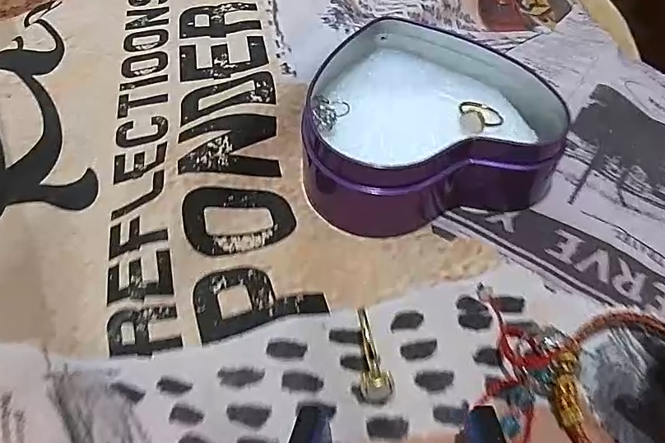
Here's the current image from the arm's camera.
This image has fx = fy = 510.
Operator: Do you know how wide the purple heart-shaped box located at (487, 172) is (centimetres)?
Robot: Best guess: 9.4 centimetres.
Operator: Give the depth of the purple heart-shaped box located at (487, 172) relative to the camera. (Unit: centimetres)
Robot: Its depth is about 17.5 centimetres.
